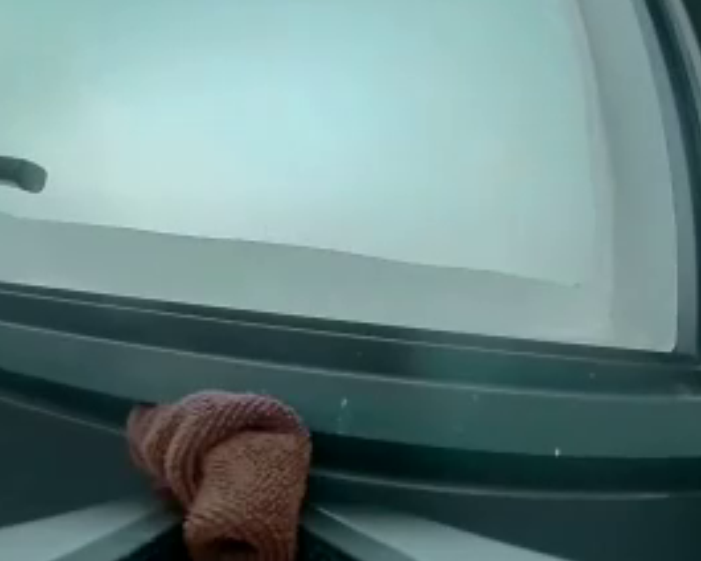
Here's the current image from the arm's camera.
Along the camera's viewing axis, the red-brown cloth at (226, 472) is 6 centimeters out.
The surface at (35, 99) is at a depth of 19 centimeters.
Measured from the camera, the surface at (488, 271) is 18 centimeters away.
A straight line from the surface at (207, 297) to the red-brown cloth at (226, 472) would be 12 centimeters long.
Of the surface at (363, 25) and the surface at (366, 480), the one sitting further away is the surface at (363, 25).
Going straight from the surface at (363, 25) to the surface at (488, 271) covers 14 centimeters.
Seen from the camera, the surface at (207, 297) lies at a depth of 18 centimeters.
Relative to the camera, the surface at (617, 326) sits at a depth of 17 centimeters.
